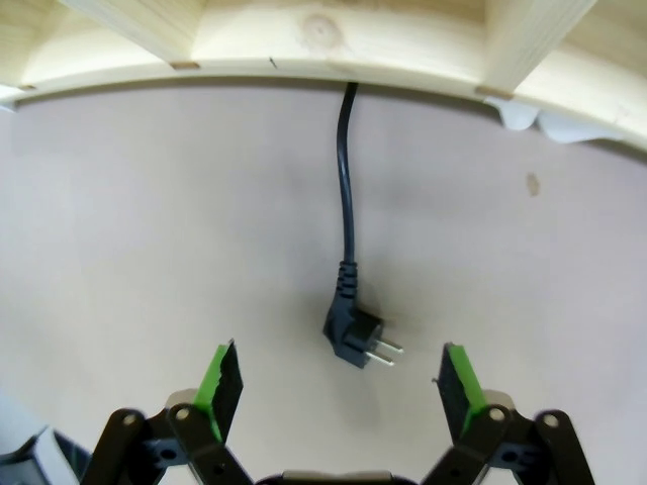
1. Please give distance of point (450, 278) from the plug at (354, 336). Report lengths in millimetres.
Roughly 78 millimetres in a straight line.
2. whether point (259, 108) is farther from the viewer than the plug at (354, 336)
Yes.
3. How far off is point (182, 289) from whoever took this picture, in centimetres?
It's 27.7 centimetres away.
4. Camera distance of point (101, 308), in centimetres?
Estimated at 29.7 centimetres.
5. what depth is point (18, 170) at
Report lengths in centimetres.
That's 31.2 centimetres.
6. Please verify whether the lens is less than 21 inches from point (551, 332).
Yes.
